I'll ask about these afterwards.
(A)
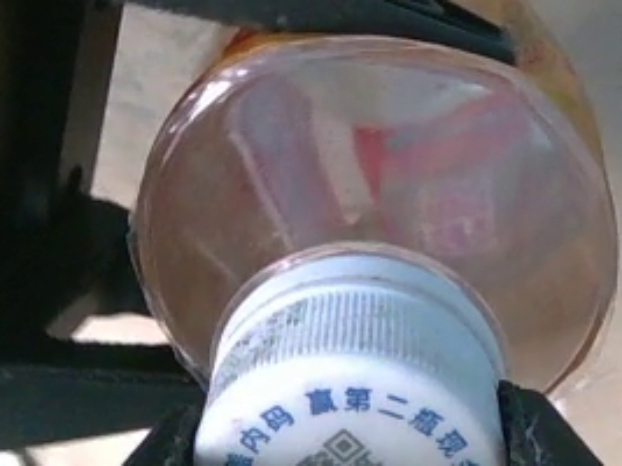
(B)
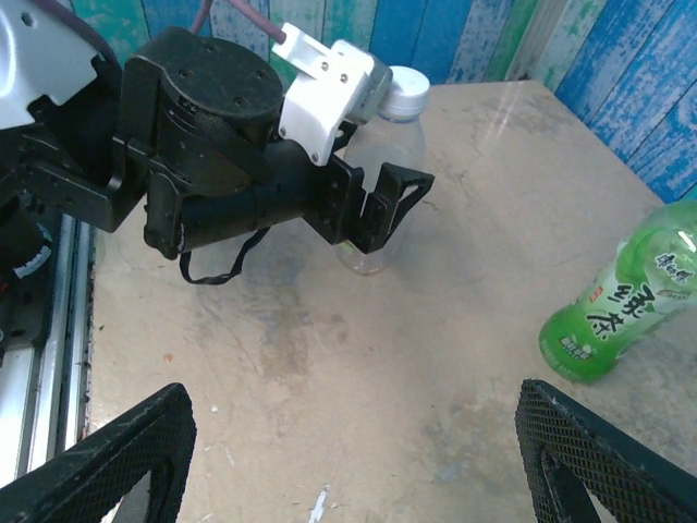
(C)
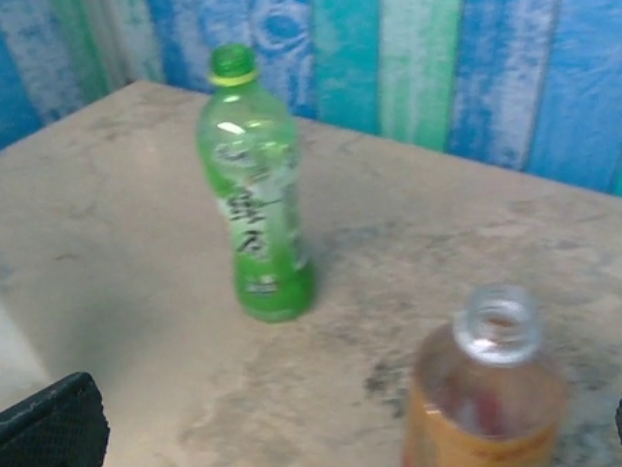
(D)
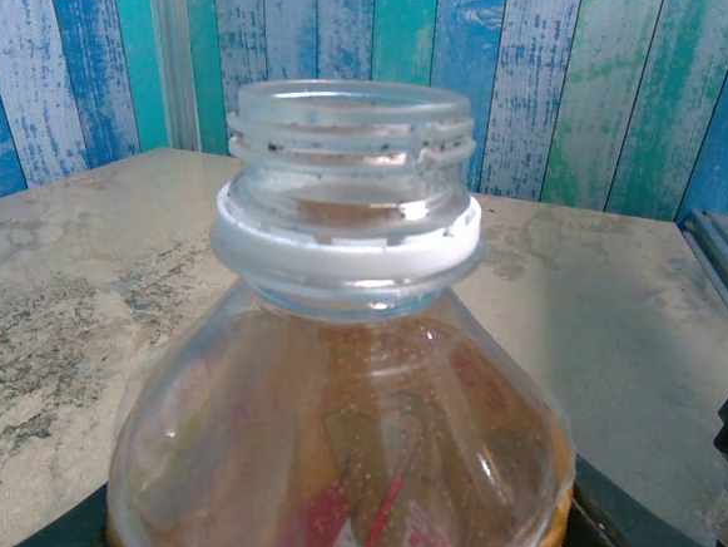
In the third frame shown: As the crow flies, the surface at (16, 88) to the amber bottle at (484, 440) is 79.2 centimeters.
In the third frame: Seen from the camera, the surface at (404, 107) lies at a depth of 63.9 centimeters.
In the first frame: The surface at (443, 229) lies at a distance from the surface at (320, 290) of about 3.4 centimeters.
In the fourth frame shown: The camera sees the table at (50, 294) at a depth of 35.4 centimeters.
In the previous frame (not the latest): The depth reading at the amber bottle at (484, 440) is 20.8 centimeters.
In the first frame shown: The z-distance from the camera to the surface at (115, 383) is 16.1 centimeters.
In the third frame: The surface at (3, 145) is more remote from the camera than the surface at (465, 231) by 27.0 centimeters.
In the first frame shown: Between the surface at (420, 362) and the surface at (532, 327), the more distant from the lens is the surface at (532, 327).
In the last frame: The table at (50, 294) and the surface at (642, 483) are 39.3 centimeters apart.
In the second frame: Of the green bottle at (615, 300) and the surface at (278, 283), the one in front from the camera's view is the green bottle at (615, 300).
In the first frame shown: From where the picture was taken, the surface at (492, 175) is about 12.2 centimeters away.
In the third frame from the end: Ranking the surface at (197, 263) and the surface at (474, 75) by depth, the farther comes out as the surface at (474, 75).
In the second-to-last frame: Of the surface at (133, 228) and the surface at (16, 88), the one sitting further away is the surface at (16, 88).
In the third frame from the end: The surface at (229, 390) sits 35.1 centimeters from the camera.
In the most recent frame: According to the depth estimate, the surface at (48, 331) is 31.4 centimeters from the camera.
